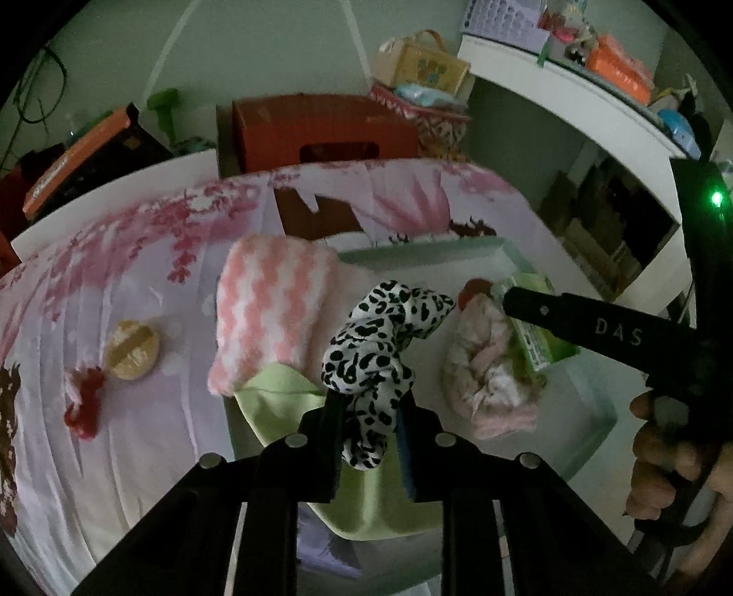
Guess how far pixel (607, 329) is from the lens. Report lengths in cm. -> 7.8 cm
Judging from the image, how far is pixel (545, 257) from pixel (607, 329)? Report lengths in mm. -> 315 mm
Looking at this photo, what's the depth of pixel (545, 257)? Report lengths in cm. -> 33.4 cm
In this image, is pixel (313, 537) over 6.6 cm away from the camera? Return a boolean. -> true
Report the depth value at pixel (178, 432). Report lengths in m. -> 0.148 m
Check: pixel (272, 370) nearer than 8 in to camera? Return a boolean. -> true
